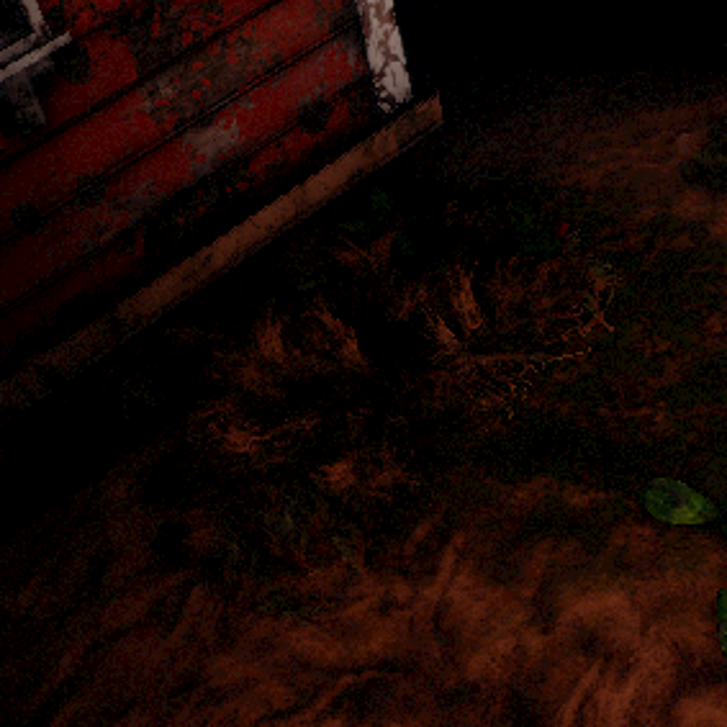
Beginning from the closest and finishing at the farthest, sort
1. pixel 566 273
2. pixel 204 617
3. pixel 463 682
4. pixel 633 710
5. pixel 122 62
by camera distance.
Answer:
1. pixel 633 710
2. pixel 463 682
3. pixel 204 617
4. pixel 122 62
5. pixel 566 273

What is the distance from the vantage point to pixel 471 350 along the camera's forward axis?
10.1ft

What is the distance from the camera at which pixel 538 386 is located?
3195 millimetres

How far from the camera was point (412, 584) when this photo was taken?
2.57 m

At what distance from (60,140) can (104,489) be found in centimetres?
136

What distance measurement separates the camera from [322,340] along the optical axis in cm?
343

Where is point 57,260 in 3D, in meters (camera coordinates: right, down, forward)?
(-1.11, -0.36, 2.94)

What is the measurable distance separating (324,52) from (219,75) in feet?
1.60

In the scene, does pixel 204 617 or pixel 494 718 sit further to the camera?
pixel 204 617

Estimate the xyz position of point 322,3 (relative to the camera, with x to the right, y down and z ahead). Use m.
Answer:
(-0.18, -1.32, 3.36)

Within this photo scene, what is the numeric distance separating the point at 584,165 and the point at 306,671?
9.77 feet

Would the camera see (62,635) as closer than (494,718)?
No

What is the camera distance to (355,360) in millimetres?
3025

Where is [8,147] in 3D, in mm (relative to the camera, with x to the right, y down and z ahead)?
(-1177, -698, 2713)

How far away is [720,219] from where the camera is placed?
3.73 metres

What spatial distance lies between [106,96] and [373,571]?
185 centimetres

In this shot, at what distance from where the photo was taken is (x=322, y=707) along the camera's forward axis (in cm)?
227

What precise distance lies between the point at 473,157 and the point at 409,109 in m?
1.15

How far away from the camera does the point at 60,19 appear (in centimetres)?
272

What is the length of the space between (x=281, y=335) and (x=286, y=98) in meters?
0.91

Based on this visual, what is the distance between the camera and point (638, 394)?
304 centimetres

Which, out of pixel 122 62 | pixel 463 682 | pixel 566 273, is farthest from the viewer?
pixel 566 273

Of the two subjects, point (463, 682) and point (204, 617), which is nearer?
point (463, 682)
